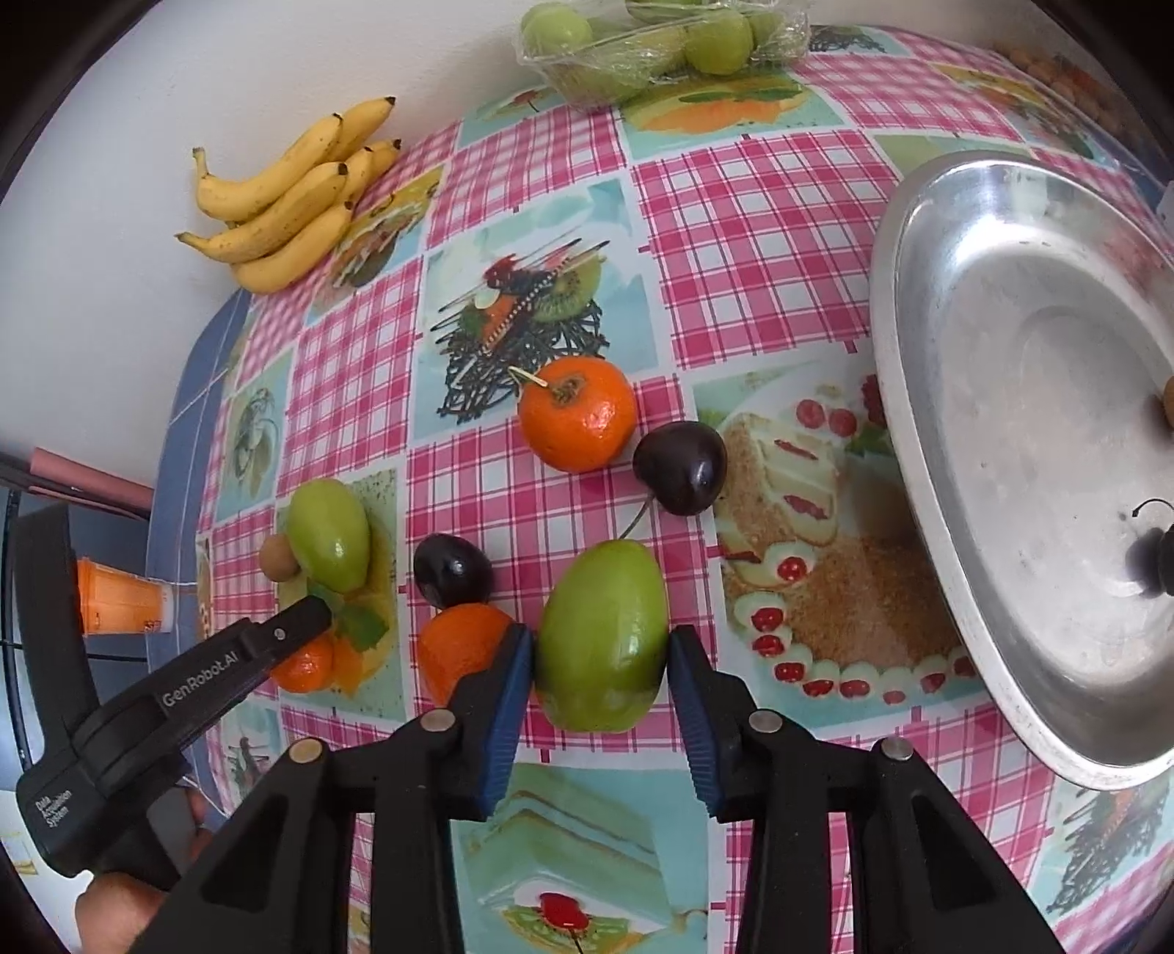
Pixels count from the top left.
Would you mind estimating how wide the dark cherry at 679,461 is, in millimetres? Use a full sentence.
The dark cherry at 679,461 is roughly 26 mm across.
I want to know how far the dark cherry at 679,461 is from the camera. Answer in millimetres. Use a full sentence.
The z-distance from the camera to the dark cherry at 679,461 is 124 mm.
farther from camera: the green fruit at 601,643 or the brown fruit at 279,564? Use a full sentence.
Ranking the green fruit at 601,643 and the brown fruit at 279,564 by depth, the farther comes out as the brown fruit.
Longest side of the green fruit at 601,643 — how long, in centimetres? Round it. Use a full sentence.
Physically, the green fruit at 601,643 is about 5 cm in length.
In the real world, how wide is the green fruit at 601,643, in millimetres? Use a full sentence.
The span of the green fruit at 601,643 from edge to edge is 33 mm.
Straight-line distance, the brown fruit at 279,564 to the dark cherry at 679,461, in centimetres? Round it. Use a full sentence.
distance from the brown fruit at 279,564 to the dark cherry at 679,461 is roughly 21 cm
